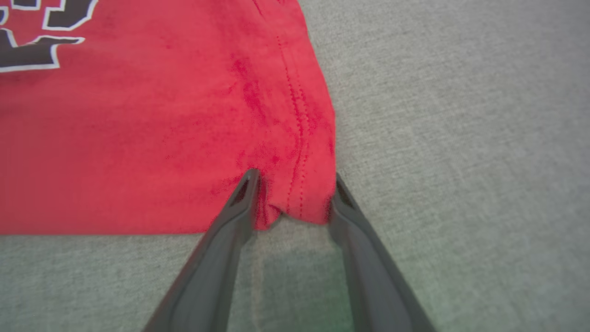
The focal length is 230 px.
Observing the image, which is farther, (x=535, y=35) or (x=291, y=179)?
(x=535, y=35)

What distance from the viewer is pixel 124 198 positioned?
4.01 inches

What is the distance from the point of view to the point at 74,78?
0.118 meters

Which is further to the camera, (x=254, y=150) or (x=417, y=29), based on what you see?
(x=417, y=29)

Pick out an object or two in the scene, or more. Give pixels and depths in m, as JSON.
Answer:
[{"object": "garment", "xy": [161, 115], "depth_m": 0.112}]

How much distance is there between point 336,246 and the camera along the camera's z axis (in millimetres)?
89

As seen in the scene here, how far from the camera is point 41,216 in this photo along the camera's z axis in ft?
0.329

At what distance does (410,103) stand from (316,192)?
0.210 ft

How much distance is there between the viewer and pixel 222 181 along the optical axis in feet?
0.333

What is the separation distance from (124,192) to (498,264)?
6.23 inches

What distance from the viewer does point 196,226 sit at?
0.318 ft

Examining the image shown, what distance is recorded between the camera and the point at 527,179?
9.1cm

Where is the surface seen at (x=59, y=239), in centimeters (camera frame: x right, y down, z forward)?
(-11.0, 3.6, 10.0)

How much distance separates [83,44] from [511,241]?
0.766 feet

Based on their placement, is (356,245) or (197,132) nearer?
(356,245)

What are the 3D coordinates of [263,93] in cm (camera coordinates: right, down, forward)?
(-1.5, -3.5, 11.2)

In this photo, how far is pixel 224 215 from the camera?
0.079 m

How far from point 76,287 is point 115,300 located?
2.0cm
